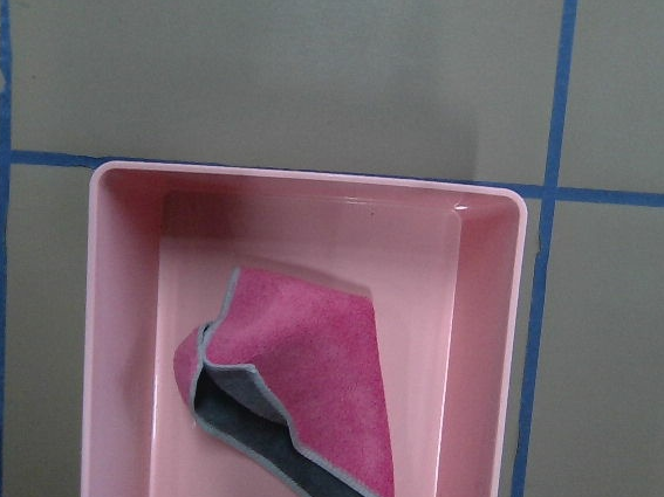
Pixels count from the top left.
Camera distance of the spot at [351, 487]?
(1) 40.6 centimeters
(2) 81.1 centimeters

(1)

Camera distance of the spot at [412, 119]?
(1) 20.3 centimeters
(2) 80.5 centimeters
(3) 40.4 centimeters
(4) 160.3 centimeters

(3)

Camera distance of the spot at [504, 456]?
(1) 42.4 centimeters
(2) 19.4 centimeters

(1)

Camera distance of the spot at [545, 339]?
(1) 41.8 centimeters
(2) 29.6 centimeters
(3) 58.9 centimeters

(1)

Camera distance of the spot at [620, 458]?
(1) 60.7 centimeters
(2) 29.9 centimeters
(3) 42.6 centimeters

(3)

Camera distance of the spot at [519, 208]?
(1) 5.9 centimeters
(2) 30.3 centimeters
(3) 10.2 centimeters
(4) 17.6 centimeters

(2)

